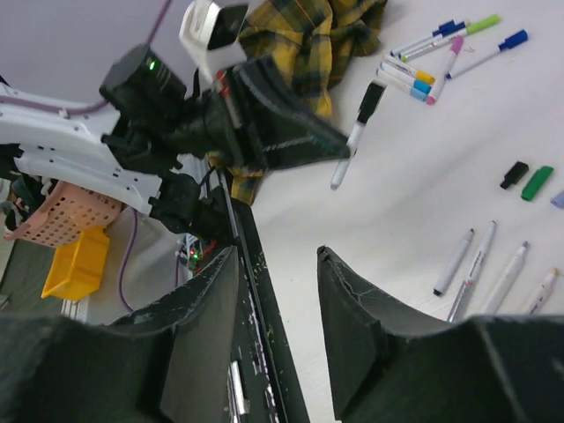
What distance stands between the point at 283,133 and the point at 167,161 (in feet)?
0.520

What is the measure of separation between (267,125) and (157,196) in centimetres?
29.8

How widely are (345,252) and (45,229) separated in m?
0.809

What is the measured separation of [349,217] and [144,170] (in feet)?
0.928

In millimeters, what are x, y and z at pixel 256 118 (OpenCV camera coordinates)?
(-23, -84, 307)

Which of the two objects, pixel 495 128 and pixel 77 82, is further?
pixel 77 82

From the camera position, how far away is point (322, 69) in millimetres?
614

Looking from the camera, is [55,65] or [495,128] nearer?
[495,128]

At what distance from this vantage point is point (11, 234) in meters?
0.861

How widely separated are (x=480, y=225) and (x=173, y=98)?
14.03 inches

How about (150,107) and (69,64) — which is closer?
(150,107)

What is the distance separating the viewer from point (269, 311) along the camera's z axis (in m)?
0.509

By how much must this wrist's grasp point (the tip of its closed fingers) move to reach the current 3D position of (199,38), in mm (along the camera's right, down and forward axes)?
(-65, -159, 129)

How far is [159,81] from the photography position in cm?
31.4

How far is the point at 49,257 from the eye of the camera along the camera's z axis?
131.54 inches

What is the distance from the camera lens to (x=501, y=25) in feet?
1.611

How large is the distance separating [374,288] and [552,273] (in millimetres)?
326

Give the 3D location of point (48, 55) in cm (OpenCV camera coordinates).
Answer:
(-45.4, -30.6, 66.4)

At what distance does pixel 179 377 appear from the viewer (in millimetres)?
61

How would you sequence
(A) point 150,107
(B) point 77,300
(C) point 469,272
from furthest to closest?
(B) point 77,300
(C) point 469,272
(A) point 150,107

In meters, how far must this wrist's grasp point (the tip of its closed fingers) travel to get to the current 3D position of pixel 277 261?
0.397

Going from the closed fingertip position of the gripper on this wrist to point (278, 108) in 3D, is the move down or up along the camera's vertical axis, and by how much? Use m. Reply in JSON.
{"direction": "up", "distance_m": 0.106}

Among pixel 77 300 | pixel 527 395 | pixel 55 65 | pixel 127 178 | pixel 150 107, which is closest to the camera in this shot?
pixel 527 395

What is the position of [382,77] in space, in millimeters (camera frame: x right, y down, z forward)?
(171, -230, 585)

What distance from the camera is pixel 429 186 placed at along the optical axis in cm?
44.5

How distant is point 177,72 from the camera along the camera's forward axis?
0.741 m

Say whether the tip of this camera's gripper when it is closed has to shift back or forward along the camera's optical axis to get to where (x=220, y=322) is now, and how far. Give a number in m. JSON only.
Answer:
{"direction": "back", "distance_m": 0.052}
